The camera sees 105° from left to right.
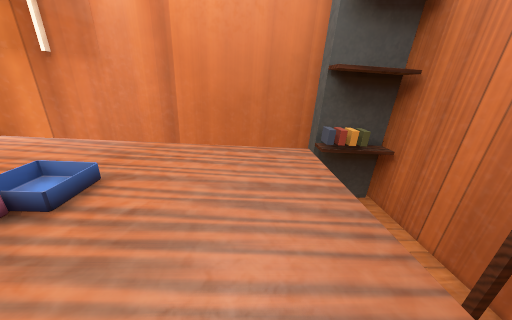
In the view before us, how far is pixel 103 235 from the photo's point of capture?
0.36 metres

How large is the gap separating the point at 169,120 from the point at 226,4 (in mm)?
1105

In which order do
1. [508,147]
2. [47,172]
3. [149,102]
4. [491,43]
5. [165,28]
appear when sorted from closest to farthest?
[47,172], [508,147], [491,43], [165,28], [149,102]

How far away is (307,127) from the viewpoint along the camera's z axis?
1.99 meters

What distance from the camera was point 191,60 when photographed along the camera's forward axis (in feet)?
5.63

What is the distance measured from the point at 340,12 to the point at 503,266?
170.0cm

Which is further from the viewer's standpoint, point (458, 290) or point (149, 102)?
point (149, 102)

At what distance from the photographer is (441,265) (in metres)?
1.31

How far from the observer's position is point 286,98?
187.7 cm

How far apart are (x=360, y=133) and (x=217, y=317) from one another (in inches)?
70.23

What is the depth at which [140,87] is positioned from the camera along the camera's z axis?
177.4 centimetres

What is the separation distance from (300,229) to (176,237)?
24.7 cm

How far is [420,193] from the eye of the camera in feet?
4.93

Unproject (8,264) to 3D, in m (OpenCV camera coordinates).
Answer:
(-0.378, 0.159, 0.299)

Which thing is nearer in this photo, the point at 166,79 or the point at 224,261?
the point at 224,261

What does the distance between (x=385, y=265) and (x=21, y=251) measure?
61.0cm

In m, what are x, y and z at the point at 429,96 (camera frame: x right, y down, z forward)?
(1.291, -0.473, 1.458)

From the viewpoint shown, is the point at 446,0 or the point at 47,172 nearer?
the point at 47,172

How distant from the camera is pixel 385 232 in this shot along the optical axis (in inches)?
16.51

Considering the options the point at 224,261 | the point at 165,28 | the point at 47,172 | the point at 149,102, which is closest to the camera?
the point at 224,261

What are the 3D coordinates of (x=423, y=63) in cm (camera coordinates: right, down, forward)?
(129.7, -74.7, 151.7)

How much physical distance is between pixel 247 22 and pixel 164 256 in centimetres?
185.3

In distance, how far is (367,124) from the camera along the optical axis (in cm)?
178.7
